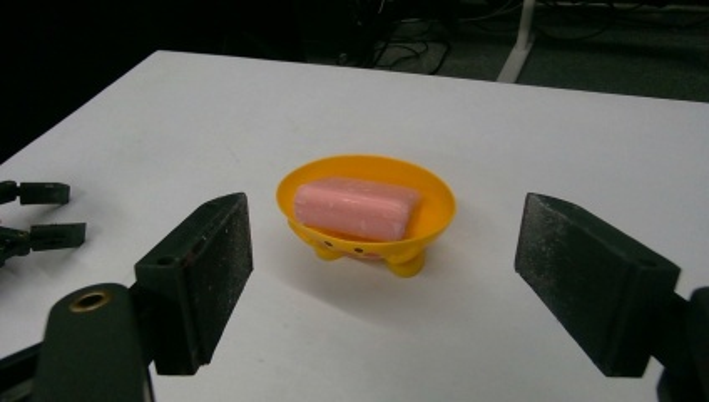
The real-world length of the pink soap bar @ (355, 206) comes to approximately 0.07 metres.
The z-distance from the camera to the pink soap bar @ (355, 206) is 0.22 metres.
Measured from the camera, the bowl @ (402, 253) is 0.23 metres away.
